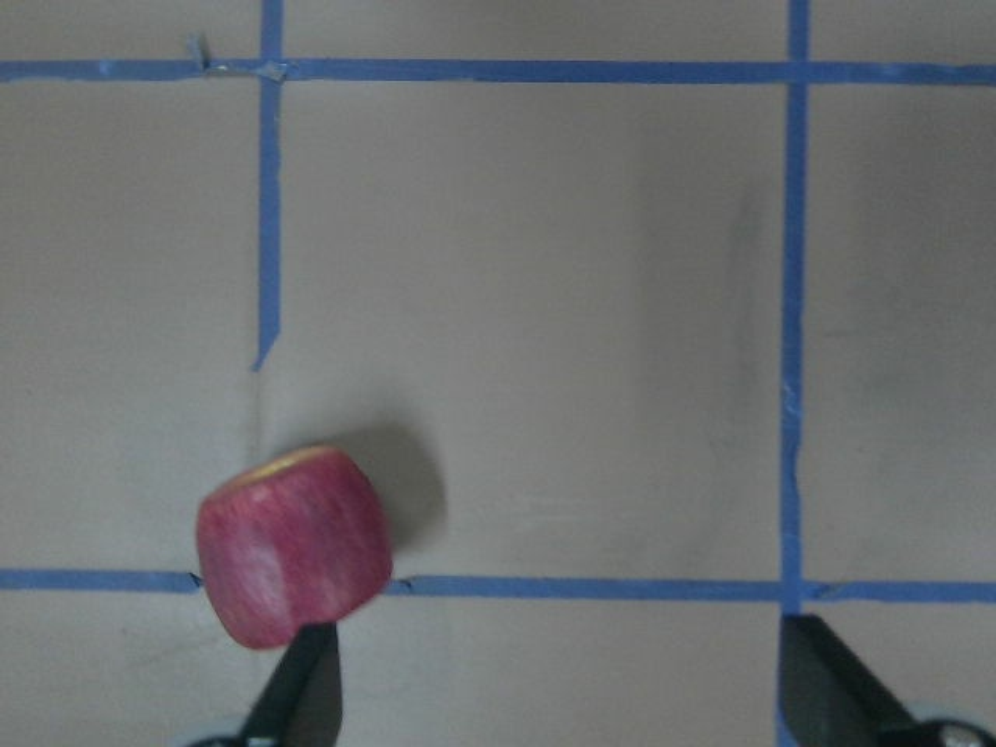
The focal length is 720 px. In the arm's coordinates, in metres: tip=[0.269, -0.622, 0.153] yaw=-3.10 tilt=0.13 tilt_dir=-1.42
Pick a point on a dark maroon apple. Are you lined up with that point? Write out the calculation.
Dark maroon apple: at (291, 533)
Where the gripper would land: (535, 506)
Gap right in the image ~ -0.095 m
Gap up in the image ~ 0.001 m
Image right, in the arm's axes = (cos(yaw), sin(yaw)) = (cos(-3.10), sin(-3.10)) = (-0.999, -0.042)
Image up, in the arm's axes = (-sin(yaw), cos(yaw)) = (0.042, -0.999)
Move = gap right * image right + gap up * image up = -0.095 * (-0.999, -0.042) + 0.001 * (0.042, -0.999) = (0.095, 0.003) m
Target = tip + move = (0.269, -0.622) + (0.095, 0.003) = (0.364, -0.619) m
Length of the move = sqrt(0.095**2 + 0.003**2) = 0.095 m
Lined up (within 0.02 m)? 0.095 >= 0.02, so no
